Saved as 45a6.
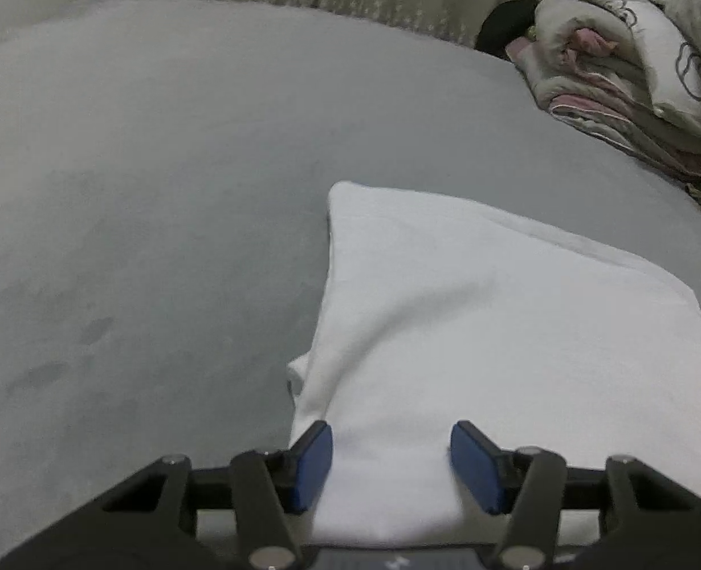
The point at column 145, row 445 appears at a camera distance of 14.7 centimeters.
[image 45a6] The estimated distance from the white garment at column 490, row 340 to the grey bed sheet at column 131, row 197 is 24.5 centimeters.
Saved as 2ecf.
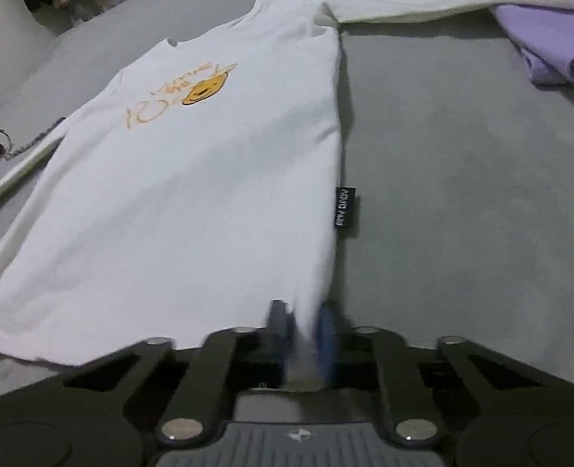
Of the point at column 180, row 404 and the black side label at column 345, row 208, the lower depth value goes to the point at column 180, row 404.
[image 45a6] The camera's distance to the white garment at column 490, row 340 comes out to 20.9 centimeters.
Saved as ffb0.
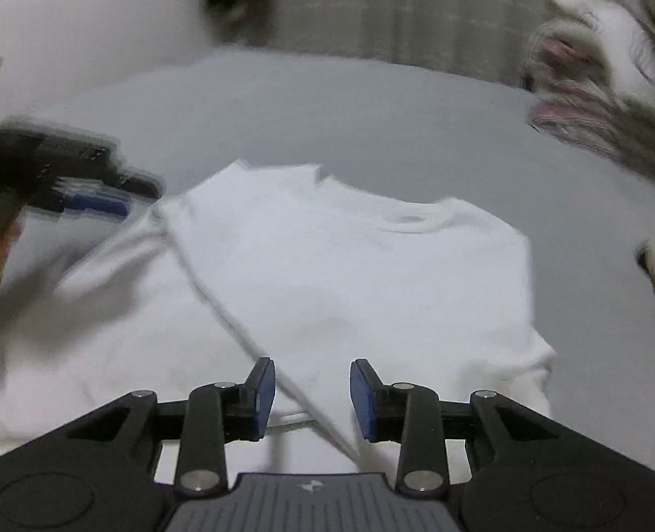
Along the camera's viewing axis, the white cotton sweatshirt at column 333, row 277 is 28.6 centimeters out.
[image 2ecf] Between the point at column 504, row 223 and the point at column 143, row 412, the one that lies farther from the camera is the point at column 504, row 223.
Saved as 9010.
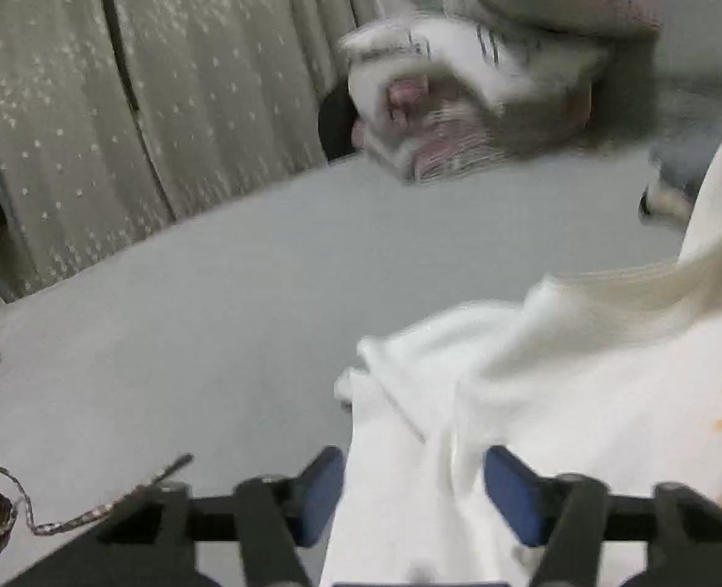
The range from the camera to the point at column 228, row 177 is 223.8 centimeters.
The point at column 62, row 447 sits 39.7 centimeters from the camera.
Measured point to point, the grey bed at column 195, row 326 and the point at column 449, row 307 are 32.5 centimeters apart.
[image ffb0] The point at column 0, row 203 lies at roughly 17.7 centimeters from the camera.
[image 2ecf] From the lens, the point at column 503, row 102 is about 20.0 centimeters away.
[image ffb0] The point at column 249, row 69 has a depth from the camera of 111.5 centimeters.
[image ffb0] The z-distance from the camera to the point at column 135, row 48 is 176.3 centimeters.
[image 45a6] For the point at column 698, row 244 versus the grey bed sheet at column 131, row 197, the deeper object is the point at column 698, row 244.
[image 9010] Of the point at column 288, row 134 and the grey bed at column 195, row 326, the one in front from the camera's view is the grey bed at column 195, row 326.
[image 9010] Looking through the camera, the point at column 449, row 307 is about 43.1 centimeters away.
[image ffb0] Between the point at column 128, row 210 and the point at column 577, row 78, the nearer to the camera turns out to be the point at column 128, row 210.
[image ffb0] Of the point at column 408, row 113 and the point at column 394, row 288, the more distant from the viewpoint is the point at column 408, row 113.
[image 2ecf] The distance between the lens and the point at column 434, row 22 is 28.6 centimeters.
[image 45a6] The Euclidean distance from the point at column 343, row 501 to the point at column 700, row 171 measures 101.0 centimeters.
